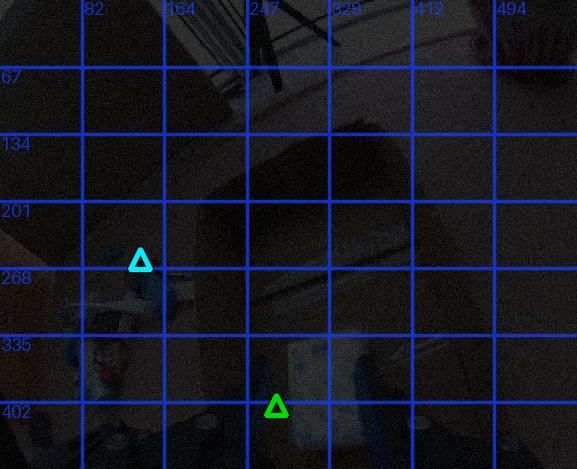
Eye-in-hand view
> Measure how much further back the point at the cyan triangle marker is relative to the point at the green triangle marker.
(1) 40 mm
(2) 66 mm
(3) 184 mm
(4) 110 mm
3
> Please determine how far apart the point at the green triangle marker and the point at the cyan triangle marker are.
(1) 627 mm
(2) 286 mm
2
